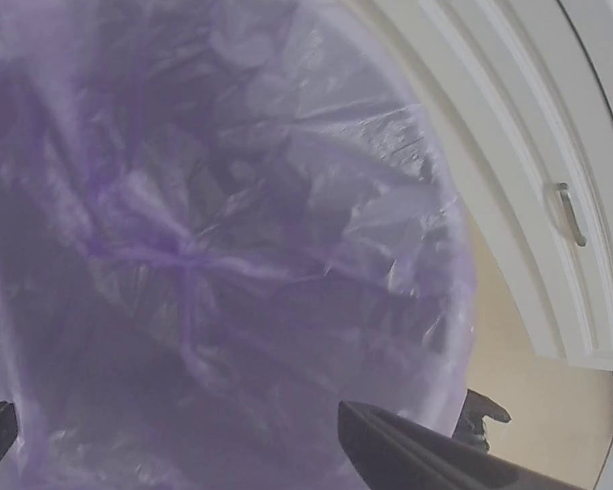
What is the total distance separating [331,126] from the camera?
6.33 inches

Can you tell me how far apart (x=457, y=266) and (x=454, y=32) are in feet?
1.198

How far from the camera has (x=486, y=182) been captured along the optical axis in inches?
21.41

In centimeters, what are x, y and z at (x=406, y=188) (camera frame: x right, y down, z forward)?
(4.6, -2.5, 16.5)

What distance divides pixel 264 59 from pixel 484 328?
629 mm

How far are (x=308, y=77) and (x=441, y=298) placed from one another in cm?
11.0

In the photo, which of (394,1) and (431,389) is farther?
(394,1)

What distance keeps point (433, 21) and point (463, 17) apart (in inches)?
1.44

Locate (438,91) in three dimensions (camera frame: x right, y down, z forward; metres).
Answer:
(0.191, -0.202, 0.474)

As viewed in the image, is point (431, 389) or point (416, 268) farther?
point (416, 268)

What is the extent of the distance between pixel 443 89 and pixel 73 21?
0.481 metres

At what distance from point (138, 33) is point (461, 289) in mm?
168

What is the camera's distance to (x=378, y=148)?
0.162 m

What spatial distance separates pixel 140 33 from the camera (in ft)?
0.367

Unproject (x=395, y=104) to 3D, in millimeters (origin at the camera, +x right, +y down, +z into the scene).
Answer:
(41, -59, 151)

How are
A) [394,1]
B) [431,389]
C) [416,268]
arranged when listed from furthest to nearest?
[394,1] > [416,268] > [431,389]

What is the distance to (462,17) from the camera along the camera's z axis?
37.1cm

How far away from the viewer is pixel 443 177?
0.517 ft

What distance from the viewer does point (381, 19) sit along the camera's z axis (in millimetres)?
431

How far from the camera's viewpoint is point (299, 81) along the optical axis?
0.490ft

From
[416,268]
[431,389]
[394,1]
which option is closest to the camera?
[431,389]

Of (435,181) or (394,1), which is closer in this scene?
(435,181)

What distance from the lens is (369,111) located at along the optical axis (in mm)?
155
